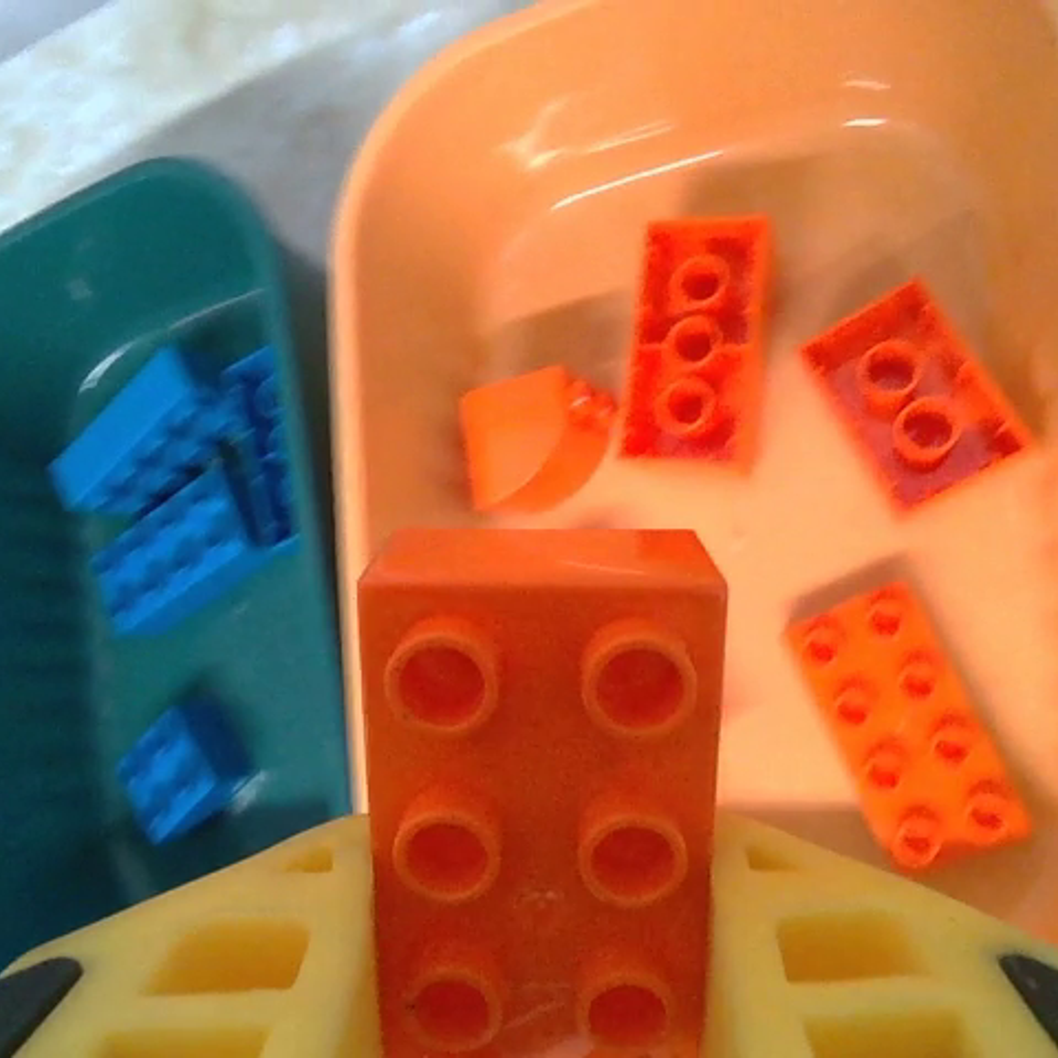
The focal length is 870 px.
the orange brick seen at (699,336) width across (mm): 33
longest extent of the orange brick seen at (699,336) (mm): 60
distant one of the orange lego seen at (543,666), the orange brick seen at (699,336): orange brick
